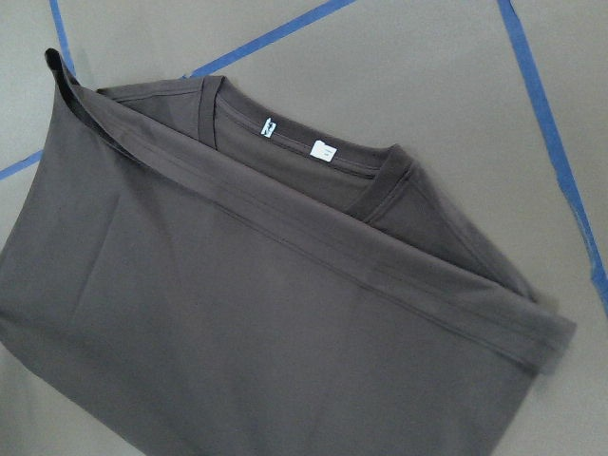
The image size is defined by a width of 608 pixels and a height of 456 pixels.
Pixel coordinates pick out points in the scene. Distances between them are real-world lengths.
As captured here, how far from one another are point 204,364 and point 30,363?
22.1 centimetres

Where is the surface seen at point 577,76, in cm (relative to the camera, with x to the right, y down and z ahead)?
(18.4, -10.2, 29.6)

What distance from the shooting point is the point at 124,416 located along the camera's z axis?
42.4cm

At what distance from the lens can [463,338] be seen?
1.045 ft

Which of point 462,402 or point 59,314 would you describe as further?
point 59,314

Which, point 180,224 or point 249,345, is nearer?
point 249,345

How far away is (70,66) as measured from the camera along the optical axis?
17.89 inches

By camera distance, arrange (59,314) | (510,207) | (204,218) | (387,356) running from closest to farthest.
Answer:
(510,207) → (387,356) → (204,218) → (59,314)

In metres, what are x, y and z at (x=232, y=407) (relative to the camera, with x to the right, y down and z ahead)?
(-0.063, 0.156, 0.381)

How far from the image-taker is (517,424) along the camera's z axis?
1.020 feet

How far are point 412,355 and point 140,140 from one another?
30.7 cm

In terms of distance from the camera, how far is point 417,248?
331 millimetres

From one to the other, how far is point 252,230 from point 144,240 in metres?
0.115

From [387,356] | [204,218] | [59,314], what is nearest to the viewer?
[387,356]

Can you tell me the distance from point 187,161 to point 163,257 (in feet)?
0.308

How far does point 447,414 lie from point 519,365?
6.2 cm

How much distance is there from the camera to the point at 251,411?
0.374 m

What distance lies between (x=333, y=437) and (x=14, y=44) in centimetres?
52.4

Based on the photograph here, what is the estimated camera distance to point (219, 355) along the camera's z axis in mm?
387

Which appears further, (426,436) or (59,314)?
(59,314)

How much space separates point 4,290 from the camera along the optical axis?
482 millimetres

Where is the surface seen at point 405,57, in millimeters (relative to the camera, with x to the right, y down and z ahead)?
(77, -130, 336)

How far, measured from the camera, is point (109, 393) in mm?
431
